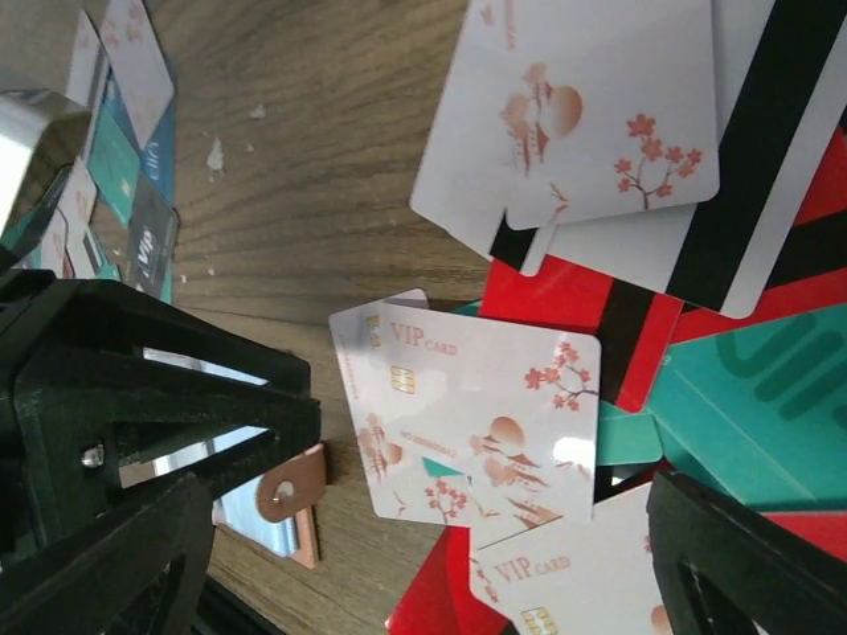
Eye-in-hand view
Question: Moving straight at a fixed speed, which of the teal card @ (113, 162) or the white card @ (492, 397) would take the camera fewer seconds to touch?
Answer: the white card

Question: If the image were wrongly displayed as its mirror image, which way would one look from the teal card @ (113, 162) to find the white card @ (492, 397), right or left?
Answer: left

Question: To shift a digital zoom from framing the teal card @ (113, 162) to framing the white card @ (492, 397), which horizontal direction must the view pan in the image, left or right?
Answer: right

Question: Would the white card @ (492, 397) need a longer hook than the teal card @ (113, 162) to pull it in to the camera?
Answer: no

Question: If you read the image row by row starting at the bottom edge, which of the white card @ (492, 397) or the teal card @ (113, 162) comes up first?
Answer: the white card

